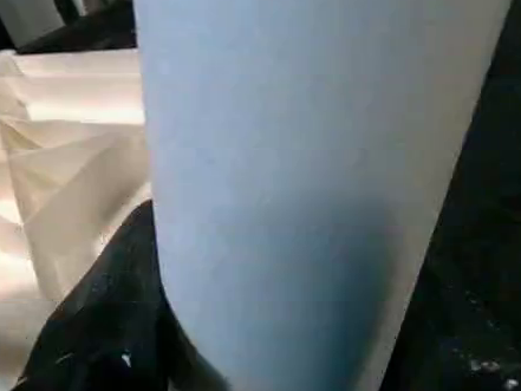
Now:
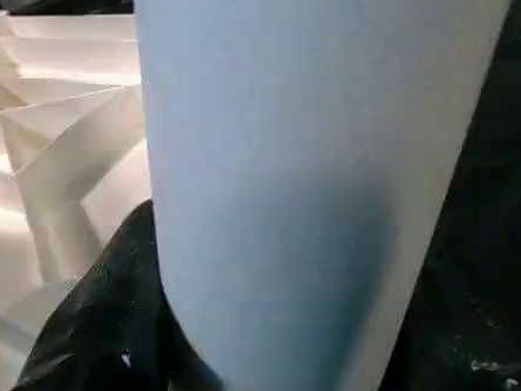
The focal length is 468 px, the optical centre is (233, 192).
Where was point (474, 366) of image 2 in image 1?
on the gripper
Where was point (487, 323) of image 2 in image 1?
on the gripper
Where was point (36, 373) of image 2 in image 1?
on the gripper
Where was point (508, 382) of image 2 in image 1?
on the gripper
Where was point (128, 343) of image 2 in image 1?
on the gripper
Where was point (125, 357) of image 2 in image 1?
on the gripper
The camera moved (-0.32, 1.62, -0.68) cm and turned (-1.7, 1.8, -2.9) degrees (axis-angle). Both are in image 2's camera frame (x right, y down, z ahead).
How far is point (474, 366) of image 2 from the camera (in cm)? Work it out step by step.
Match in image 1: it moves with the camera, so can't triangulate
Estimated depth ≈ 5.9 cm
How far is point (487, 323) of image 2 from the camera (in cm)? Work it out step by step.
Match in image 1: it moves with the camera, so can't triangulate
Estimated depth ≈ 6.4 cm
